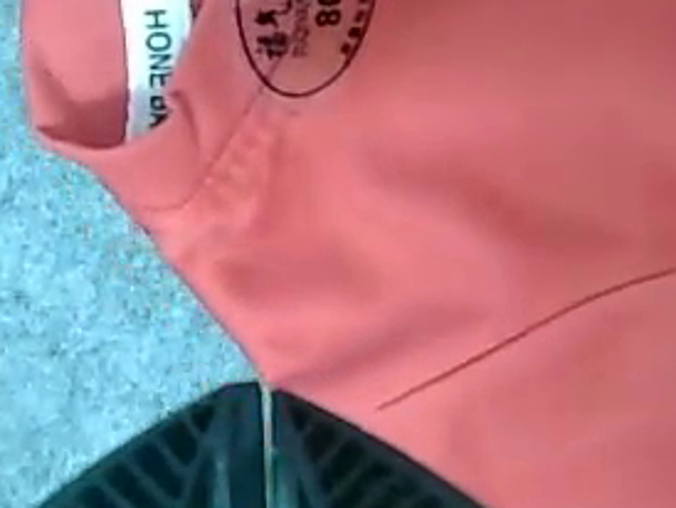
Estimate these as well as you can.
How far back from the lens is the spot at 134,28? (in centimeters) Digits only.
17
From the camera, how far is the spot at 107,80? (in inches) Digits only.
7
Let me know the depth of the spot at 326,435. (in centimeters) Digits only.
12
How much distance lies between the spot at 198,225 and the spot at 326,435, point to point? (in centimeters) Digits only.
7
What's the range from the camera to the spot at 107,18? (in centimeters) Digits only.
17
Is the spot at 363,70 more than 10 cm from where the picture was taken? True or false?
True.
